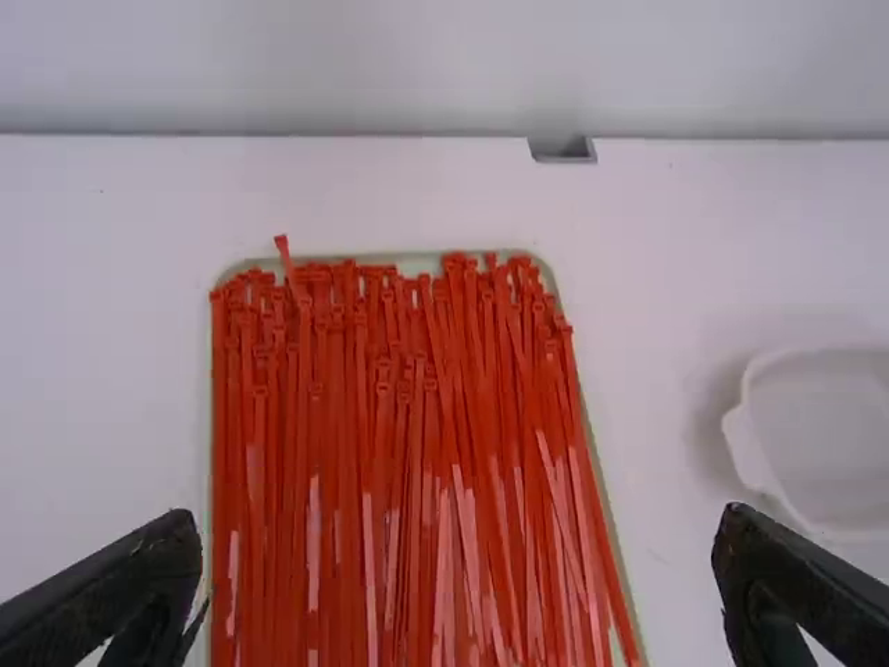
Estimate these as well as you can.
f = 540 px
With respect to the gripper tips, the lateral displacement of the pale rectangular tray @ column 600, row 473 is 4 inches to the right.
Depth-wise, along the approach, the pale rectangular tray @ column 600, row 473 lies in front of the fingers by 9 inches.
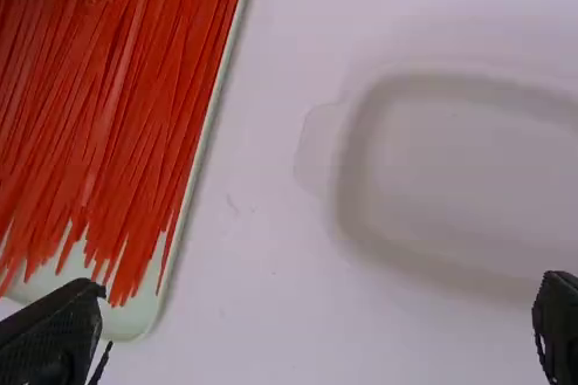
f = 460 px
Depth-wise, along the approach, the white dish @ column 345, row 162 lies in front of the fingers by 8 inches.
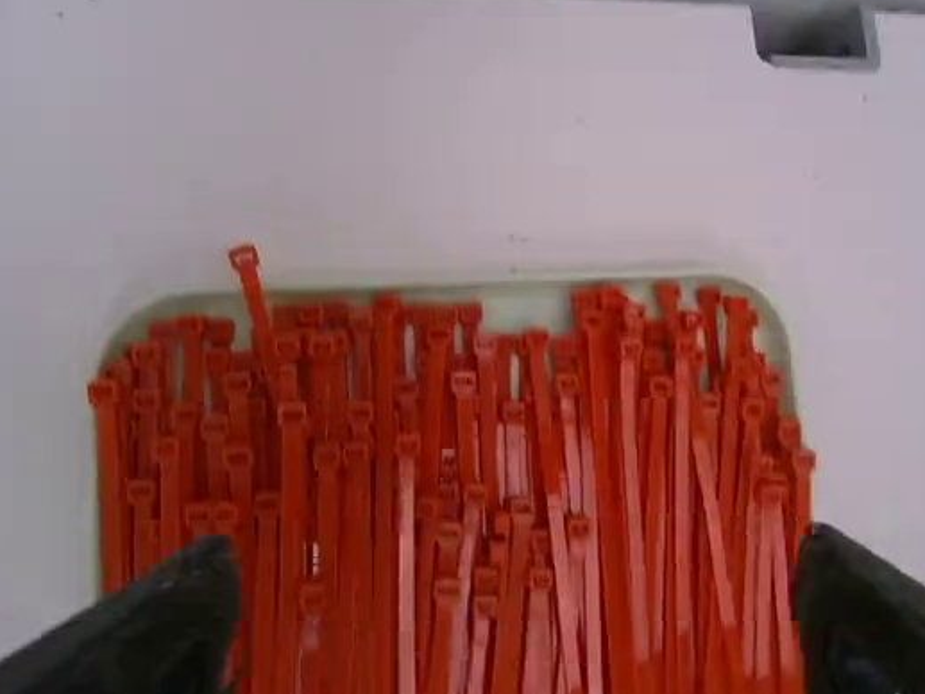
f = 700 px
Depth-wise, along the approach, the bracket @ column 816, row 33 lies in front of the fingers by 12 inches.
